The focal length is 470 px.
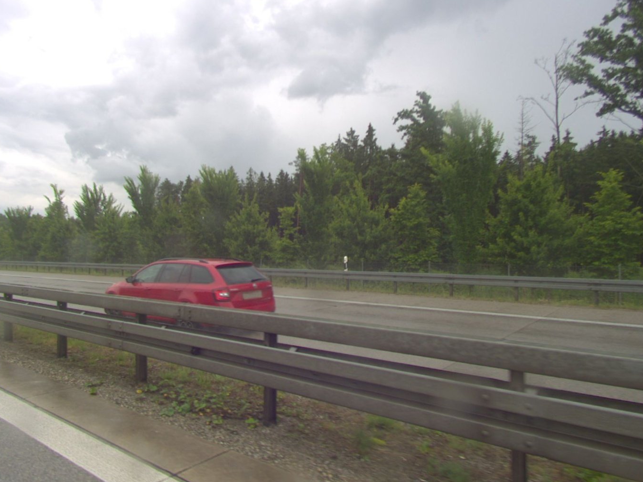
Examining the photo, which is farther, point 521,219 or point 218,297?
point 521,219

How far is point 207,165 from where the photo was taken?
26.5 metres

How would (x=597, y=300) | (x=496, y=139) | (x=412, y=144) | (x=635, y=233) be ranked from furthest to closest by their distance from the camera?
1. (x=412, y=144)
2. (x=496, y=139)
3. (x=635, y=233)
4. (x=597, y=300)

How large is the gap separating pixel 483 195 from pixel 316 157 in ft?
27.5

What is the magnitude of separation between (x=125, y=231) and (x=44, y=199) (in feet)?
42.6

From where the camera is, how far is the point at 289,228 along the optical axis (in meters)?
24.9

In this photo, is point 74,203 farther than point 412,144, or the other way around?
point 412,144

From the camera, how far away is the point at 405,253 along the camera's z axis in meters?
21.0

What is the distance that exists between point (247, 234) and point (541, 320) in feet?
57.5

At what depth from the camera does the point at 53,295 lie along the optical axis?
16347 mm

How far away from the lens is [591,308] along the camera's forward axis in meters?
12.8

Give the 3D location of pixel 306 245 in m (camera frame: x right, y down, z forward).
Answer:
(-0.78, 0.21, 24.13)

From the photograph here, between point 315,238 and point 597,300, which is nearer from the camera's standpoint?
point 597,300

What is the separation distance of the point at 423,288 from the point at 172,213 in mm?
21392

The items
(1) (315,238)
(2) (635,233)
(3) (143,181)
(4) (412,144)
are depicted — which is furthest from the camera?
(4) (412,144)

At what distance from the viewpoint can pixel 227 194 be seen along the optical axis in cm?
2706

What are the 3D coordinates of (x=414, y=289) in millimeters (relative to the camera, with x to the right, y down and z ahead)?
(7605, 3939, 40321)

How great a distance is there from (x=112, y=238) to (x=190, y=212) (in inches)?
331

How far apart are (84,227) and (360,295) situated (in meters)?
35.2

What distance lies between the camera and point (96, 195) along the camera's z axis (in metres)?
36.2

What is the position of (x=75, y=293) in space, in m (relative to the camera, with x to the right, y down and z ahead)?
(-9.32, 1.93, 17.16)

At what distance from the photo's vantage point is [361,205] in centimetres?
2174

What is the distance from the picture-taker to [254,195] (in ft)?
86.0
